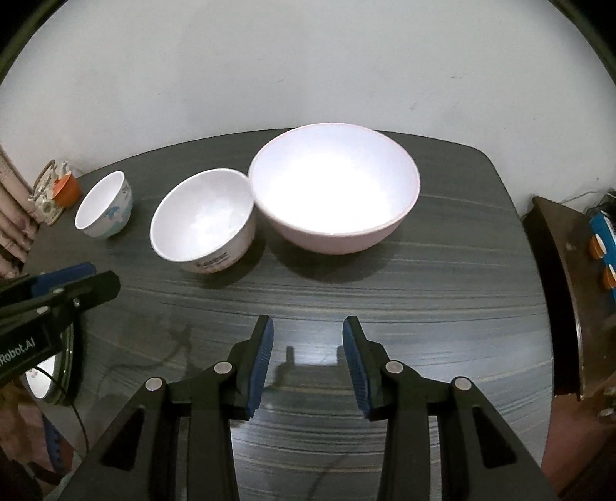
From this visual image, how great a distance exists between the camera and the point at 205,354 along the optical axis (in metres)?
0.204

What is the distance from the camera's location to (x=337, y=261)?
9.54 inches

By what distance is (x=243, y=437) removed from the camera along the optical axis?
0.167 m

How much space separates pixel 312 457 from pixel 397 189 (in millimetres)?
264

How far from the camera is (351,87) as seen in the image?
285 mm

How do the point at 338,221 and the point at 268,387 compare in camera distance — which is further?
the point at 338,221

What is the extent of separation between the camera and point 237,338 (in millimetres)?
211

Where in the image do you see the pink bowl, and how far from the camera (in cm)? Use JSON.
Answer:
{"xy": [333, 189], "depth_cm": 25.8}

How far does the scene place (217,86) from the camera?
0.286 m

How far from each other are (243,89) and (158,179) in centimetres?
20.9

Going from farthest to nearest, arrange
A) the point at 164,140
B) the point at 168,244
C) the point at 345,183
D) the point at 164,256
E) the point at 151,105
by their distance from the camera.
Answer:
1. the point at 164,140
2. the point at 151,105
3. the point at 345,183
4. the point at 168,244
5. the point at 164,256

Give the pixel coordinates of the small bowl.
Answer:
[103, 204]

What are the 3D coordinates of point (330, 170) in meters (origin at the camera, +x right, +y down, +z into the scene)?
(0.023, -0.102, 0.249)

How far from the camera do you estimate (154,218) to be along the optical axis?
207 mm

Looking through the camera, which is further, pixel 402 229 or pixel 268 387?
pixel 402 229

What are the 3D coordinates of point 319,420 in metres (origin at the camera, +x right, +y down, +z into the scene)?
(0.008, 0.137, 0.174)

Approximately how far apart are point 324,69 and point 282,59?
0.065 m

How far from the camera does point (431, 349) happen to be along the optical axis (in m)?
0.195

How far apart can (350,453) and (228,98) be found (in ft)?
1.633
